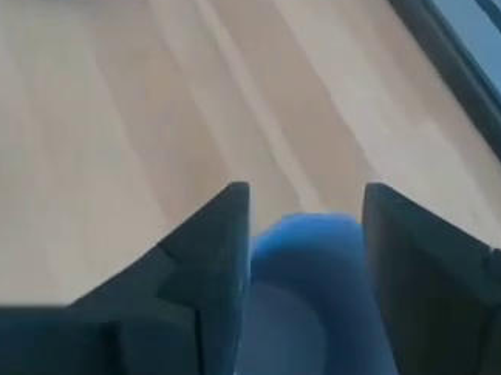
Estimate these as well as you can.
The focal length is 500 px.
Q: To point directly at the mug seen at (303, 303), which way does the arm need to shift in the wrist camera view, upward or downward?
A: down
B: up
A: A
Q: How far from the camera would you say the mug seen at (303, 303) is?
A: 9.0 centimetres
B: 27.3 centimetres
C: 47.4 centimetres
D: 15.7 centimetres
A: B
